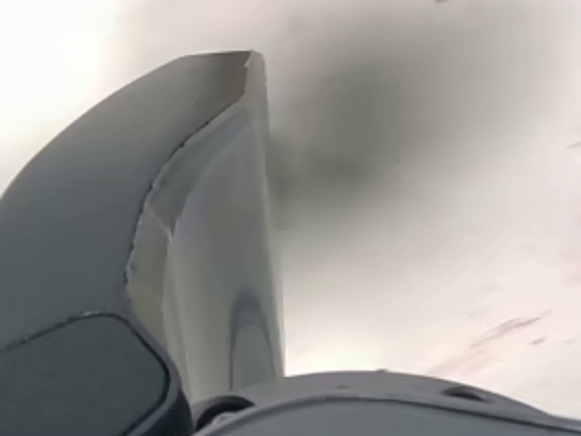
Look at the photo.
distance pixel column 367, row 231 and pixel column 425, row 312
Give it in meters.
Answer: about 0.069 m
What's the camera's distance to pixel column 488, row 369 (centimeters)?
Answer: about 48.6 cm
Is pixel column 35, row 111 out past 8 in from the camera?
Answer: yes
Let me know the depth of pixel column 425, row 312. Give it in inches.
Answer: about 17.7 in
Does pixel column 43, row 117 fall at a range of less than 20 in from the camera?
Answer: yes
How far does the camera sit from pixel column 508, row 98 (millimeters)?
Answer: about 385 mm
